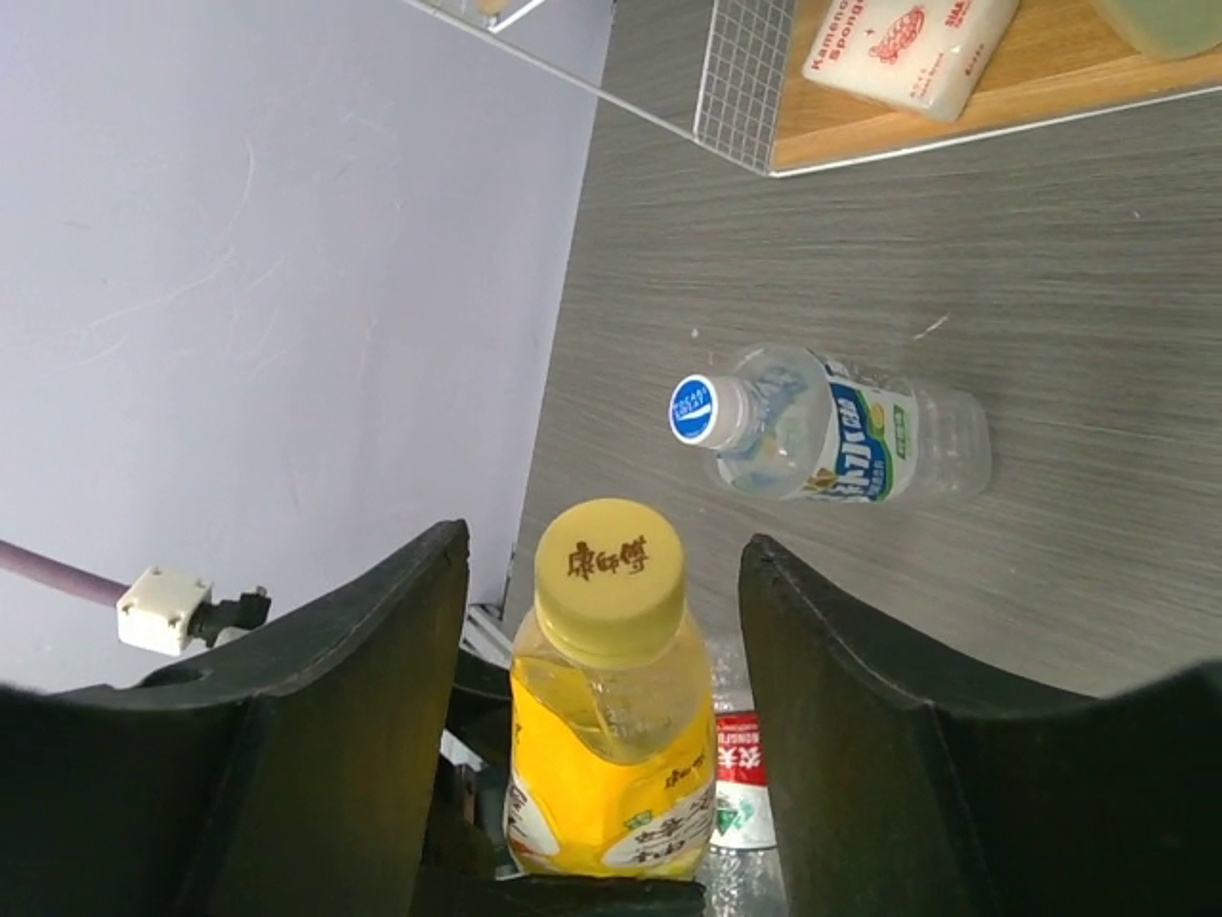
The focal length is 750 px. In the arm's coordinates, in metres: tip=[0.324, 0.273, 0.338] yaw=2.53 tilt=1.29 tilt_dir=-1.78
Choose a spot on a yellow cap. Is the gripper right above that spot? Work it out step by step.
Yellow cap: at (608, 568)
Spot straight below the gripper: (599, 547)
Gap right in the image ≈ 0.004 m
Gap up in the image ≈ -0.004 m
Image right, in the arm's axes = (cos(yaw), sin(yaw)) = (cos(2.53), sin(2.53)) = (-0.819, 0.574)
Image up, in the arm's axes = (-sin(yaw), cos(yaw)) = (-0.574, -0.819)
Move = gap right × image right + gap up × image up = 0.004 × (-0.819, 0.574) + (-0.004) × (-0.574, -0.819) = (-0.001, 0.006) m
Target = tip + move = (0.324, 0.273) + (-0.001, 0.006) = (0.323, 0.279) m
Length of the move = √((-0.001)² + 0.006²) = 0.006 m
Lined up (within 0.02 m)? 0.006 < 0.02, so yes
